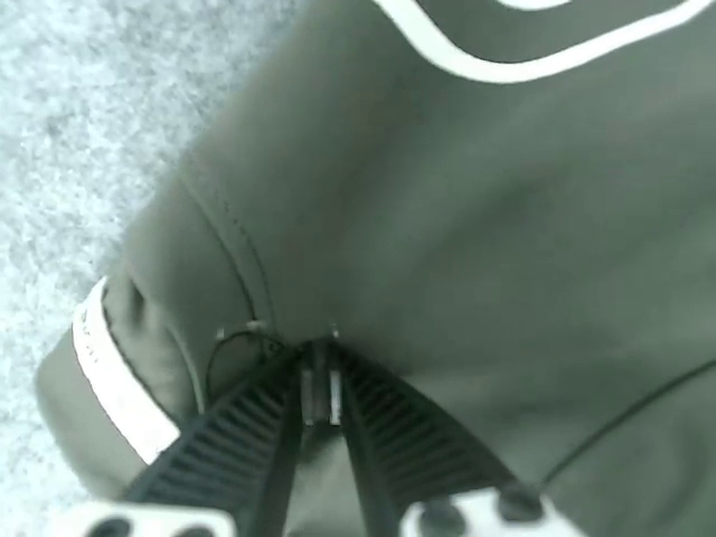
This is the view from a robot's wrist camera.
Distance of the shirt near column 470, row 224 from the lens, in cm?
11.1
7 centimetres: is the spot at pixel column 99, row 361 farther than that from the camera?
Yes.
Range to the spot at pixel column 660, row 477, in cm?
12.8
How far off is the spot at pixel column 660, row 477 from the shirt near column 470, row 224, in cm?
8.3
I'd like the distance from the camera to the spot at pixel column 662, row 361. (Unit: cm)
12.0
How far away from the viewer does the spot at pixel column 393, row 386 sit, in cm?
10.8
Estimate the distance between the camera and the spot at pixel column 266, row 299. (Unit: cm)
11.5
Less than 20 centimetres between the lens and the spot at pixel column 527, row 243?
Yes.
